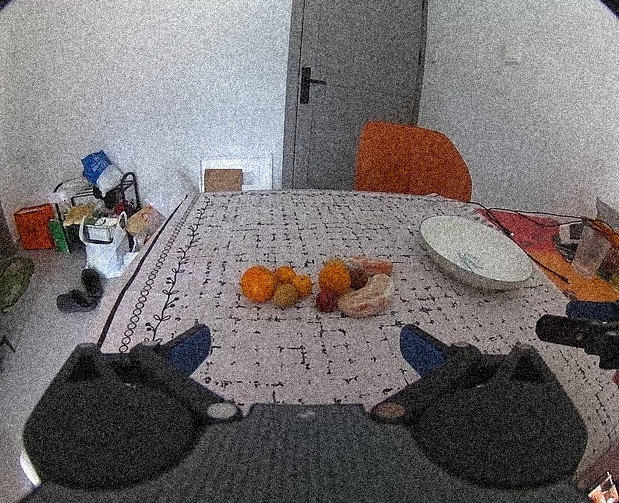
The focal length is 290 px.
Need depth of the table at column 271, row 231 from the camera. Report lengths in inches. 17.8in.
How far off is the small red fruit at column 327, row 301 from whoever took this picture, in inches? 12.1in.
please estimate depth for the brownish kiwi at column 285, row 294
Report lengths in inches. 12.1in.
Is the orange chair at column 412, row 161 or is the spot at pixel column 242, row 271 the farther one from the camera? The orange chair at column 412, row 161.
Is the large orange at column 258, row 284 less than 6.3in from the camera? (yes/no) No.
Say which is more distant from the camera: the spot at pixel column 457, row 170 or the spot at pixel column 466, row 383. The spot at pixel column 457, row 170.
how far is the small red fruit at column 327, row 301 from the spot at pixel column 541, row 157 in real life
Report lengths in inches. 43.0in.
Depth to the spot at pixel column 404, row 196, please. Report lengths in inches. 25.9in.
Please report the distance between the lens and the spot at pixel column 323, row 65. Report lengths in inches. 56.7in.
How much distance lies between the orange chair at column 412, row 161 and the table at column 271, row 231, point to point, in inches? 27.4in.
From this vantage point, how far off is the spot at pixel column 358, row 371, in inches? 9.7in.
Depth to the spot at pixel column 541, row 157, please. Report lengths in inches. 30.9in.
